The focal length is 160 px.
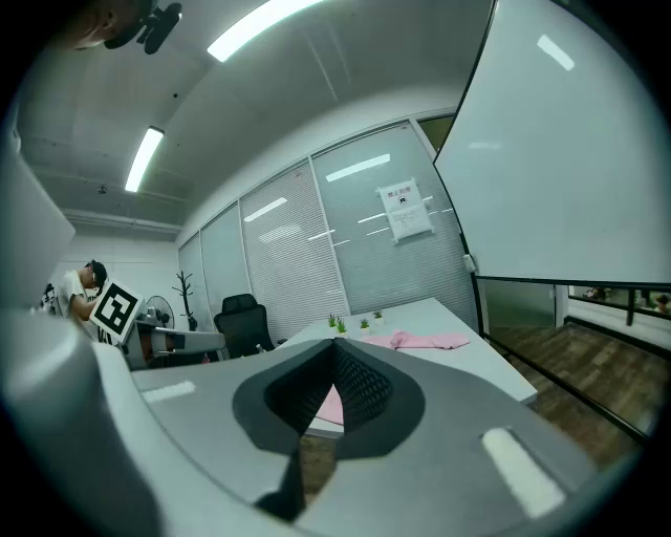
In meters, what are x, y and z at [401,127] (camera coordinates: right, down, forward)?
(0.629, -1.324, 1.189)

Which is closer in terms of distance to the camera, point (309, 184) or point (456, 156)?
point (456, 156)

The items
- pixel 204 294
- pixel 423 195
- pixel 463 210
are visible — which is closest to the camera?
pixel 463 210

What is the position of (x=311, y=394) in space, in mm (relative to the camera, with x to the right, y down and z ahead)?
(-15, 79, 80)

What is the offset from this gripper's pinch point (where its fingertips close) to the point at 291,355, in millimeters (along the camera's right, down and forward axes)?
(-18, -2, -27)

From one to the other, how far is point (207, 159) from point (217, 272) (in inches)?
84.27

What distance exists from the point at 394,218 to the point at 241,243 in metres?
1.73

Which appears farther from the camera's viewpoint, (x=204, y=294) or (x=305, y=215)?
(x=204, y=294)

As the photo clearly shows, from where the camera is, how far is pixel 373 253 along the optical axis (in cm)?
129.0

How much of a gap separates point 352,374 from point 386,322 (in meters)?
0.89

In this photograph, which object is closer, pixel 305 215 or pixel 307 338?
pixel 307 338

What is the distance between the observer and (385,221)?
1.26 meters

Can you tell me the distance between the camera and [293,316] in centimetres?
152.9

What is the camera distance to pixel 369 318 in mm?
1061

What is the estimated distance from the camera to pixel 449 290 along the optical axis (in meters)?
1.09

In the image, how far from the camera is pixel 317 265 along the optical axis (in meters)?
1.45

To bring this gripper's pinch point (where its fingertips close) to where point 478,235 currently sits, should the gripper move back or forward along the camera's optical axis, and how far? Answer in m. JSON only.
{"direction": "forward", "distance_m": 0.650}

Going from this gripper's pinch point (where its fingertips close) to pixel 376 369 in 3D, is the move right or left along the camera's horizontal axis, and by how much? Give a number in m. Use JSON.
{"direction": "right", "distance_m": 0.027}

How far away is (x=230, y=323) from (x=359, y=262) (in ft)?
4.38

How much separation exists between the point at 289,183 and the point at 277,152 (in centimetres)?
54.0

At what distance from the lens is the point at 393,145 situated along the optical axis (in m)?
1.22

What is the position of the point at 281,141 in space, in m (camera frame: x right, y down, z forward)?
(-0.676, -1.529, 1.623)

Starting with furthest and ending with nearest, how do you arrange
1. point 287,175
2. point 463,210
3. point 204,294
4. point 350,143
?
1. point 204,294
2. point 287,175
3. point 350,143
4. point 463,210

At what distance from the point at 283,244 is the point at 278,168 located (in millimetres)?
930

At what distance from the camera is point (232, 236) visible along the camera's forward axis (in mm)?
1856

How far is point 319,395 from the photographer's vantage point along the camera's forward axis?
0.09 meters

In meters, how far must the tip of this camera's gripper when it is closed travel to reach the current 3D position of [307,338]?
0.96
